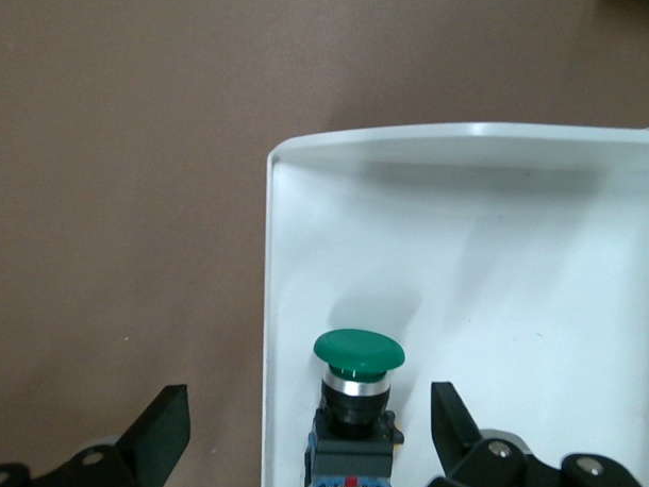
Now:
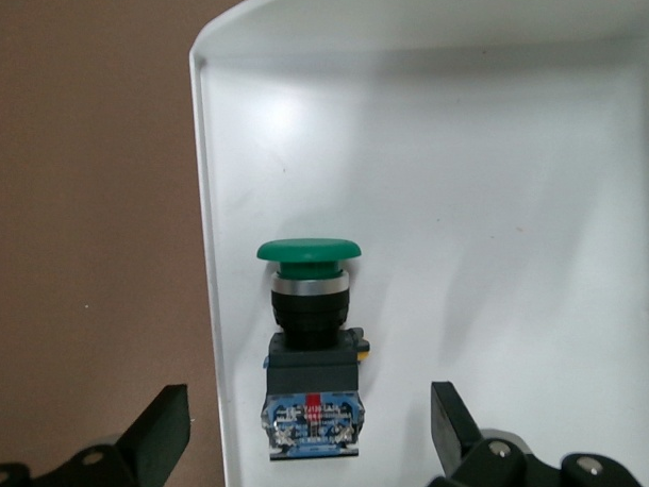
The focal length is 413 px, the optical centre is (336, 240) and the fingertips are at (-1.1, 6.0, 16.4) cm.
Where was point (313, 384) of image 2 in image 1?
[352, 470]
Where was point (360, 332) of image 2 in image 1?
[392, 416]
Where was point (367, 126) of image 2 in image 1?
[416, 231]
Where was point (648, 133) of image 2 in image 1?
out of view
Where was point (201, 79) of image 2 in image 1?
[274, 175]
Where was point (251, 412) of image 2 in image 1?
[288, 471]
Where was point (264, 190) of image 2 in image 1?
[319, 280]
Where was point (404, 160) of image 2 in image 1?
[445, 264]
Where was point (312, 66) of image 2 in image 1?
[373, 172]
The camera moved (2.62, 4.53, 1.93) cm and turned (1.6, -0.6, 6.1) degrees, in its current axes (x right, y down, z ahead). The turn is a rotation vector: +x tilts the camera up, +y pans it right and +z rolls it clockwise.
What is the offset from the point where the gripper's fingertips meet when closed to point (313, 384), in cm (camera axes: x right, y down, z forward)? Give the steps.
Same point in image 1: (352, 470)
Lens distortion: small
Corrected for the turn = (352, 470) rotated by (-1.6, 0.6, -6.1) degrees = (382, 482)
Shift in y = 482 - 384 = 98 px
Pixels from centre = 482 - 240 = 242 px
Depth = (focal length * move down - pixels from centre * move ahead) / shift = (413 * 4.53 - 242 * 1.93) / 98 = (1870.89 - 467.06) / 98 = 1403.83 / 98 = 14.3 cm
Right of the camera = (x - centre x) * depth / focal length = (313 - 336) * 14.3 / 413 = -0.8 cm
Down from the camera = (y - centre y) * depth / focal length = (384 - 240) * 14.3 / 413 = 5.0 cm
Offset = (right, down, depth) - fingertips = (-0.8, 5.0, 14.3) - (-1.1, 6.0, 16.4) = (0.3, -1.0, -2.1) cm
Between the fingers? maybe
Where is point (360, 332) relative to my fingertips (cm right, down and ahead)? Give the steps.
Same point in image 1: (392, 416)
Lens distortion: small
Corrected for the turn = (392, 416) rotated by (-1.6, 0.6, -6.1) degrees = (416, 423)
Shift in y = 423 - 332 = 91 px
Pixels from centre = 423 - 240 = 183 px
Depth = (focal length * move down - pixels from centre * move ahead) / shift = (413 * 4.53 - 183 * 1.93) / 91 = (1870.89 - 353.19) / 91 = 1517.7 / 91 = 16.7 cm
Right of the camera = (x - centre x) * depth / focal length = (360 - 336) * 16.7 / 413 = 1.0 cm
Down from the camera = (y - centre y) * depth / focal length = (332 - 240) * 16.7 / 413 = 3.7 cm
Offset = (right, down, depth) - fingertips = (1.0, 3.7, 16.7) - (-1.1, 6.0, 16.4) = (2.1, -2.3, 0.3) cm
Between the fingers? no
